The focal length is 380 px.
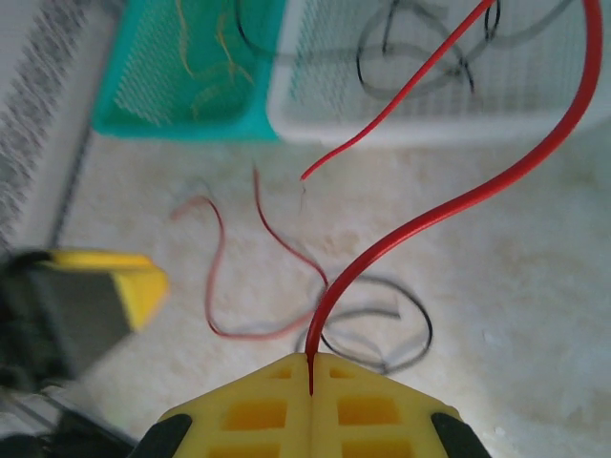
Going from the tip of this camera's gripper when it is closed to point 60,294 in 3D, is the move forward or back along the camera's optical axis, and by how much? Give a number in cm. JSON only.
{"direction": "forward", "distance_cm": 8.8}

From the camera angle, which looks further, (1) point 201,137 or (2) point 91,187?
(2) point 91,187

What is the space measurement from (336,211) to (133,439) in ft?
1.244

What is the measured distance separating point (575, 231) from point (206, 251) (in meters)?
0.386

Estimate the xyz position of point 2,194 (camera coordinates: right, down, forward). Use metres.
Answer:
(-0.507, -0.065, 0.621)

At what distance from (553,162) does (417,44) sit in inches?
7.25

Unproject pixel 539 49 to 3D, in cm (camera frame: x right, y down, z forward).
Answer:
(21.2, -16.7, 33.7)

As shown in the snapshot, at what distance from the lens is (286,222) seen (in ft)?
1.411

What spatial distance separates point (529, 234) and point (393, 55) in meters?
0.232

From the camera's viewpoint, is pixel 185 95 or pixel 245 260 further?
pixel 185 95

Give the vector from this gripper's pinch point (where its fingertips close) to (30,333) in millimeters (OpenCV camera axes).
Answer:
(-135, 14, 88)

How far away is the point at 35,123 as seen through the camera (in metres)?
0.652

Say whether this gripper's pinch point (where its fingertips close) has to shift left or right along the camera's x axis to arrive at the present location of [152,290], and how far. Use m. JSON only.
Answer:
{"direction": "left", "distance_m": 0.090}

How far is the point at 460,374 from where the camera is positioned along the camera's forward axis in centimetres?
31.6

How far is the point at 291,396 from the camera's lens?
7.0 centimetres

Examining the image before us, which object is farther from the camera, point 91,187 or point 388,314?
point 91,187

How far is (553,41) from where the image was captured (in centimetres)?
33.0

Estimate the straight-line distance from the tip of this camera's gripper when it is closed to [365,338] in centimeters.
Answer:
28.0

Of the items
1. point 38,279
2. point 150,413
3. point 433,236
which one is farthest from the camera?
point 150,413

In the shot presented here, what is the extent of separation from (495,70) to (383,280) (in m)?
0.225

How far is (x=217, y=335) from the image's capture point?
17.30 inches

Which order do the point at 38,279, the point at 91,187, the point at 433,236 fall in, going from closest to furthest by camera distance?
the point at 38,279
the point at 433,236
the point at 91,187

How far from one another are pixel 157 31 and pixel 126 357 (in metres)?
0.449

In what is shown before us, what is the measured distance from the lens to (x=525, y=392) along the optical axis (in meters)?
0.292

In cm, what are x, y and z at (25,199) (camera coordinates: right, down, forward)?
(-49.1, -5.8, 65.0)

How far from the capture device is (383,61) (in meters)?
0.409

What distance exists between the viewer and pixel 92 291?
0.621 ft
